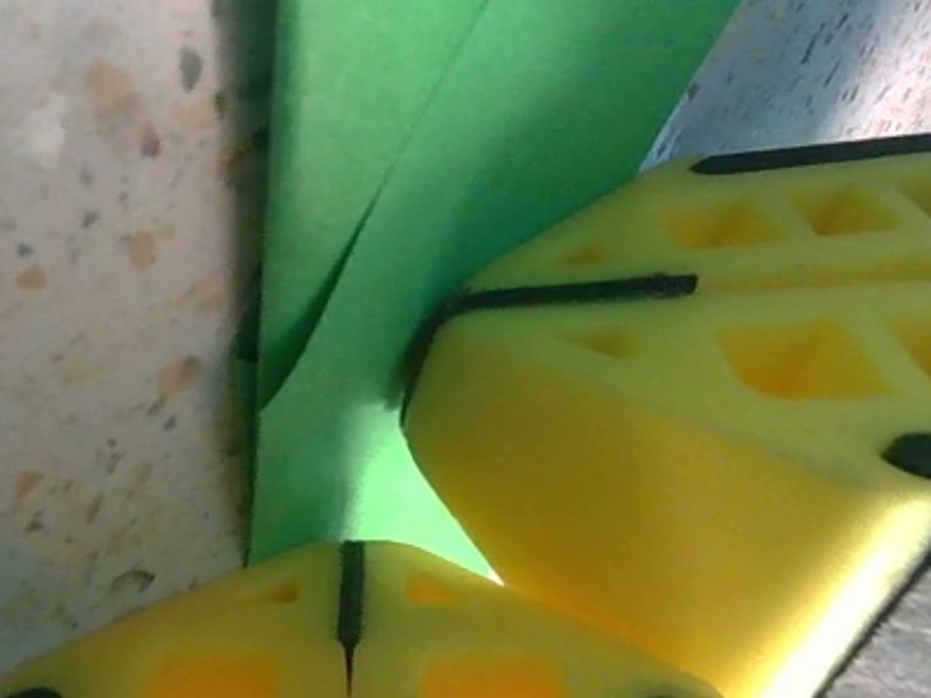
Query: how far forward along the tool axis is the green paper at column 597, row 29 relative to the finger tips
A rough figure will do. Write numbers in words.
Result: nine millimetres
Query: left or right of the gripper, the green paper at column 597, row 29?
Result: right
